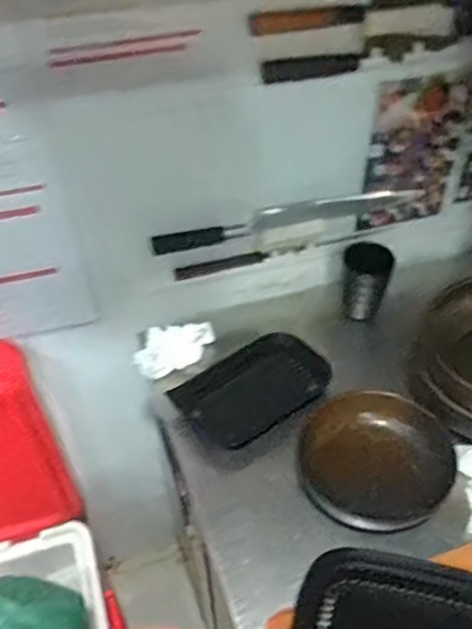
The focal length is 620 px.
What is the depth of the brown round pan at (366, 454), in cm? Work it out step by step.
Endpoints: (296, 462), (456, 462)
Real size ≈ 21.0 cm
Apparent size = 456 - 296 = 160 px
Distance from the camera = focal length * real size / apparent size = 620 * 21.0 / 160 = 81.4 cm
